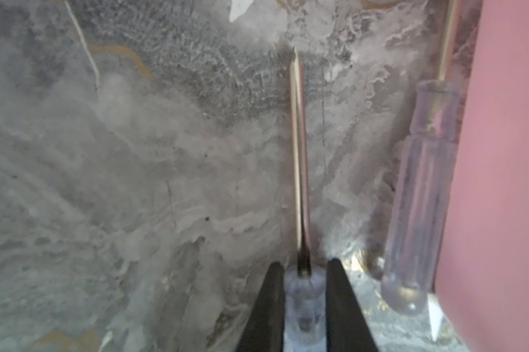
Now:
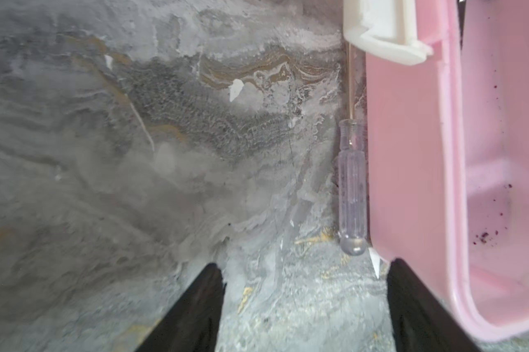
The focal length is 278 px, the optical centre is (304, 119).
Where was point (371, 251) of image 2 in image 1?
[430, 300]
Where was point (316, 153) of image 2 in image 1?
[366, 131]
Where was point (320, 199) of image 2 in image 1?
[360, 206]
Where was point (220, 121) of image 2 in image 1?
[209, 52]
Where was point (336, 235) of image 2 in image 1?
[377, 265]
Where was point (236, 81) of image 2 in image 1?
out of view
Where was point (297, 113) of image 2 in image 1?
[342, 57]
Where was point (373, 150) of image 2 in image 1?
[469, 144]
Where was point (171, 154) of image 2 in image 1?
[125, 96]
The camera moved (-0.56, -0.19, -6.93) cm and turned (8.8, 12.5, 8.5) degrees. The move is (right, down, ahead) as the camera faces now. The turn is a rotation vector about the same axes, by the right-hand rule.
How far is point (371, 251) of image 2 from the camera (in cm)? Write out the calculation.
Same point in image 1: (430, 300)
Lens distortion: small, but non-square pixels can throw off triangulation
Estimated depth ≈ 17.8 cm
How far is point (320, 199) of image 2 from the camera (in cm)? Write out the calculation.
Same point in image 1: (360, 206)
Lens distortion: small, but non-square pixels can throw off triangulation
Estimated depth ≈ 16.9 cm
